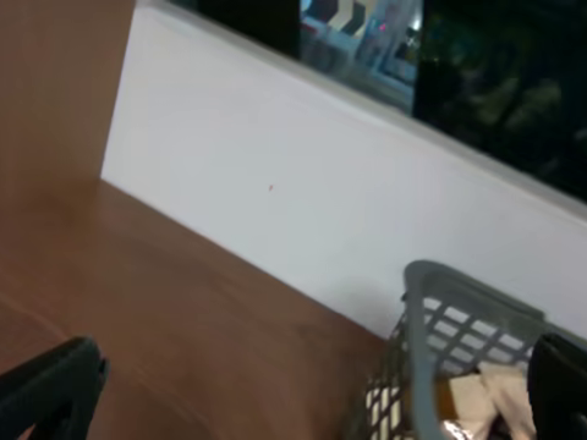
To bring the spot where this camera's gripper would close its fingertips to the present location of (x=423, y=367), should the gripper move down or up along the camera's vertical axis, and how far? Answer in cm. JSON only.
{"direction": "down", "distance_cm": 7.8}

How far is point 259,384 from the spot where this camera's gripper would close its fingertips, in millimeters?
521

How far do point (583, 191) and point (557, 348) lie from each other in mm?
764

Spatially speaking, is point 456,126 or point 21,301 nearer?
point 21,301

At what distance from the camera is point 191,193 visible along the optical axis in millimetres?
803

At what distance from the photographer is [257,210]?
772 mm

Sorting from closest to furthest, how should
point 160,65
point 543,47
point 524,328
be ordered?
point 524,328, point 543,47, point 160,65

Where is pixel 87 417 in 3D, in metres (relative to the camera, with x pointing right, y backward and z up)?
(-0.048, -0.091, -0.046)

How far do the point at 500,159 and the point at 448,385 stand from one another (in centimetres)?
42.1

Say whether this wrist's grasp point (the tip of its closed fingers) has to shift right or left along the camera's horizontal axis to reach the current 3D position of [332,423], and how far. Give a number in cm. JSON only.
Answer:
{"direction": "right", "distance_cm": 5.6}

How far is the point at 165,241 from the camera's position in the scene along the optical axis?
764 millimetres

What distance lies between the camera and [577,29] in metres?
0.612

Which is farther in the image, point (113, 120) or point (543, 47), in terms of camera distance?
point (113, 120)

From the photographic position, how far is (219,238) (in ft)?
2.698

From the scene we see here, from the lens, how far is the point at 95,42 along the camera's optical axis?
65.2 centimetres

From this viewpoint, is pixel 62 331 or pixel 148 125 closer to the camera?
pixel 62 331

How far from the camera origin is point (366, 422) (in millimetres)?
491

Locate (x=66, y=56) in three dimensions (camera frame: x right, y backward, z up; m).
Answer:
(-0.357, -0.615, 0.257)

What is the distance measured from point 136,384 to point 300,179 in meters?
0.418

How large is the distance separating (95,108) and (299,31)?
404mm

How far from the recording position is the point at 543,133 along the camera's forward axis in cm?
67.3

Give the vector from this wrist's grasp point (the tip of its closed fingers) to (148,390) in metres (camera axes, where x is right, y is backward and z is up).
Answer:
(-0.182, -0.404, -0.183)

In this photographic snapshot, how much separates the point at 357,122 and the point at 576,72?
0.355m

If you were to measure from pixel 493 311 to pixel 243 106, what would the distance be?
50.6 centimetres

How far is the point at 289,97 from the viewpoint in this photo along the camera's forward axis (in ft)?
2.217

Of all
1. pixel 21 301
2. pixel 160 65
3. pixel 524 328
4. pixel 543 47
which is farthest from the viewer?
pixel 160 65

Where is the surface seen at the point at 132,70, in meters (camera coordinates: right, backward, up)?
(-0.304, -0.743, 0.283)
